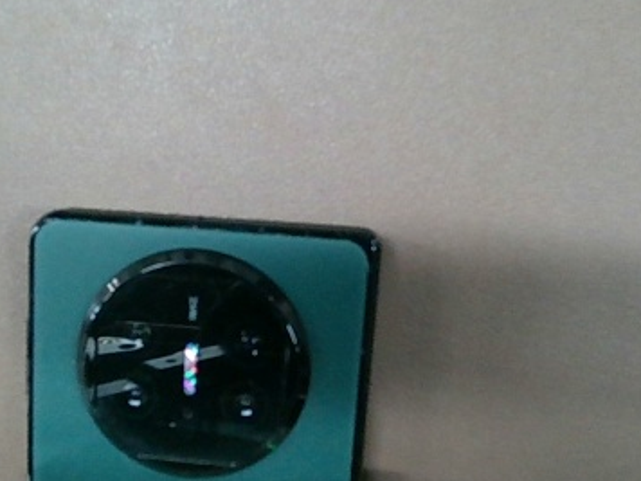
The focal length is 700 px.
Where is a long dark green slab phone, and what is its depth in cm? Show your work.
Pixel: (197, 346)
Endpoints: (30, 449), (359, 457)
Span in pixels = sqrt((359 - 30)^2 + (457 - 449)^2) = 329 px
Real span ≈ 6.9 cm
Distance = focal length * real span / span in pixels = 700 * 6.9 / 329 = 14.7 cm
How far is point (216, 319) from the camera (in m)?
0.137
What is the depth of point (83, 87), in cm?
14.6
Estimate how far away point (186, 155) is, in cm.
14.7
